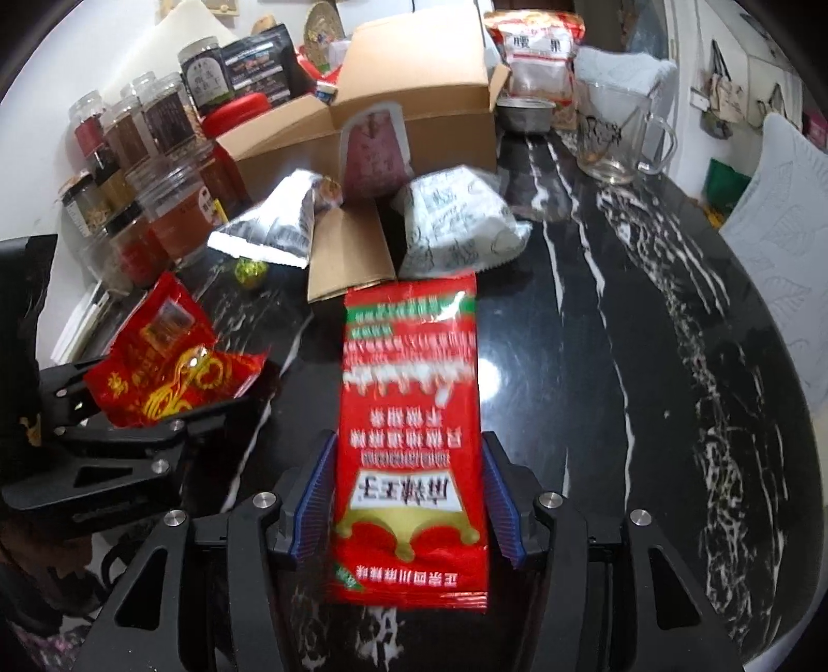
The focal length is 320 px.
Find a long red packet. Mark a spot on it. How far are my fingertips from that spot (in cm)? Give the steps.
Where the fingertips would meet: at (409, 440), depth ≈ 12.9 cm
Long red packet: at (412, 440), depth ≈ 10.7 cm
Forward = object depth − fingertip depth = 10.7 − 12.9 = -2.2 cm
Right of the fingertips ≈ 0.1 cm
Down from the fingertips ≈ -0.7 cm
Straight-line distance = √(forward² + right² + down²) = √((-2.2)² + 0.1² + (-0.7)²) = 2.3 cm
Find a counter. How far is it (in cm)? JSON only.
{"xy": [647, 321], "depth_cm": 14.8}
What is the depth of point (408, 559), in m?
0.087
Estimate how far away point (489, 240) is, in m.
0.166
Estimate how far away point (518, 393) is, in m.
0.140
